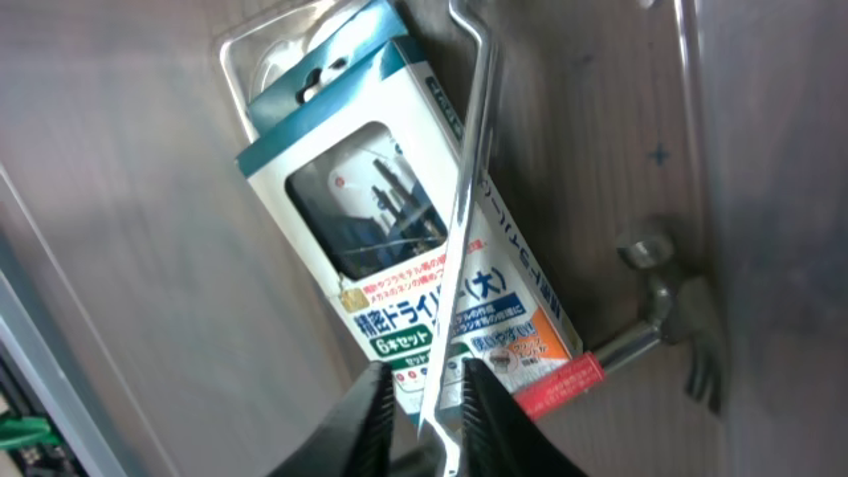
### Estimate the sideways and vertical offset of the box near <349, 170> from the gripper's line of sight. Report lengths in cm. Just the number. Count right and up as positive.
-2.4, 3.1

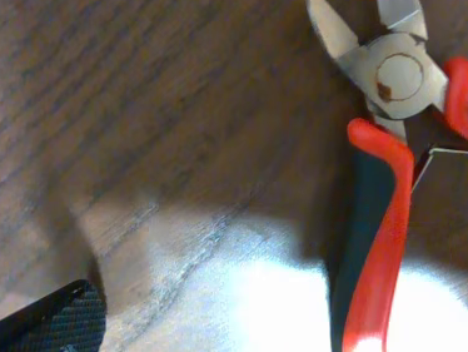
### Estimate the sideways and vertical offset of the pliers near <409, 87> from the gripper's line of sight. Report lengths in cm. Just the number. Positive means right and up.
2.2, 5.4

